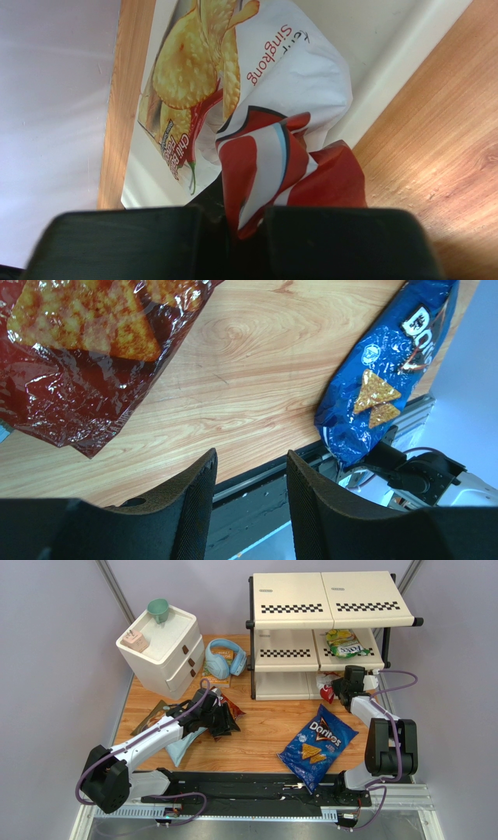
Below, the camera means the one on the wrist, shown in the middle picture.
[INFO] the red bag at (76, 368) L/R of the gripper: left
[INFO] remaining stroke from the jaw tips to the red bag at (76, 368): 1.8 centimetres
